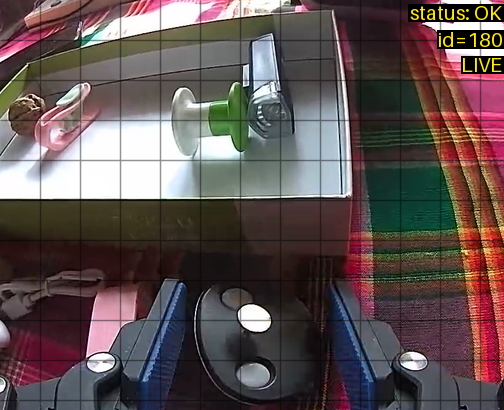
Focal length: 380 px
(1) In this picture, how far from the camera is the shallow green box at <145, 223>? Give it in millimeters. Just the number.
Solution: 139
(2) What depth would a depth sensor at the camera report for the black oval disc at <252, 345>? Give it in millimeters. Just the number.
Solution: 100
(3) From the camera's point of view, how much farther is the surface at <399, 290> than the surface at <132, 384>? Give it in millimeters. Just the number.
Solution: 56
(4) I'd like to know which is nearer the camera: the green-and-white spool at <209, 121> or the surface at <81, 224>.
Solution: surface at <81, 224>
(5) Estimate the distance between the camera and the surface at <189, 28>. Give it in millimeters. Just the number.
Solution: 223
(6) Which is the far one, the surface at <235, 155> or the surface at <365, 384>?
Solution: surface at <235, 155>
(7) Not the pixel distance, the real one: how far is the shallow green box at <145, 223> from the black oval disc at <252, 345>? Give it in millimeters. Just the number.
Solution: 65
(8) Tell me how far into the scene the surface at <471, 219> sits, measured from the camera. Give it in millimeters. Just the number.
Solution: 140
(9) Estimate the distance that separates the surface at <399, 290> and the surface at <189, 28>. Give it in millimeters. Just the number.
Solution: 198
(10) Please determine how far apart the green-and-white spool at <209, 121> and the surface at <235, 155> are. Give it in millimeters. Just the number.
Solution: 23
